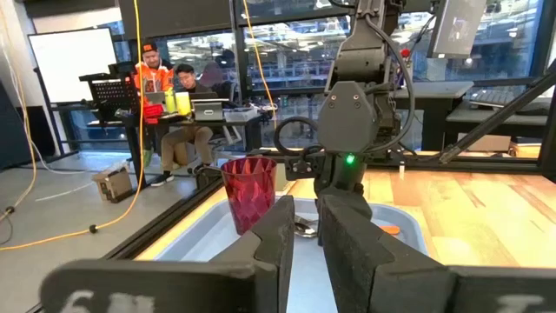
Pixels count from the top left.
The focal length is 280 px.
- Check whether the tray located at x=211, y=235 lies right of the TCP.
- no
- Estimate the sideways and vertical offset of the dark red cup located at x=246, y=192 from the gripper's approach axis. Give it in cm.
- left by 6.4 cm, down by 14.2 cm
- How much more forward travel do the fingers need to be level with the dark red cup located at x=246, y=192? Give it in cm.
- ~29.5 cm
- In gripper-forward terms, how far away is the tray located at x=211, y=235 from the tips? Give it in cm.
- ~29.3 cm
